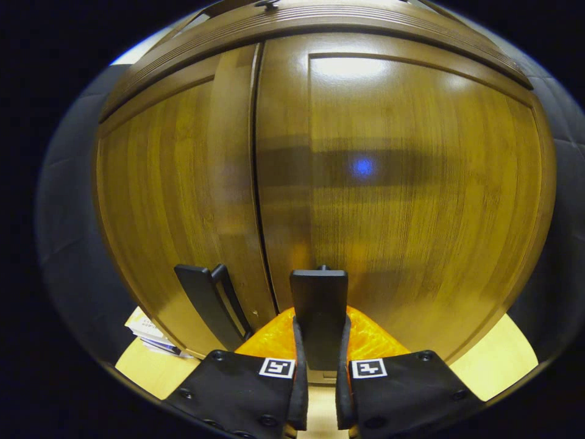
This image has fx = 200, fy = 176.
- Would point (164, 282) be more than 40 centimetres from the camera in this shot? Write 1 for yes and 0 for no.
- 0
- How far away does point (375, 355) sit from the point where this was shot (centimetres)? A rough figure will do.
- 6 centimetres.
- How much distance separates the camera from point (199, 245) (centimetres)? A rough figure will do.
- 14 centimetres.
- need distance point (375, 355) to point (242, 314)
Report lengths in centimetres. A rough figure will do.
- 14 centimetres.
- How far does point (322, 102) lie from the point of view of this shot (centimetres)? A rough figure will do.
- 9 centimetres.
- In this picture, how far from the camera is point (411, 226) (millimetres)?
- 104 millimetres.
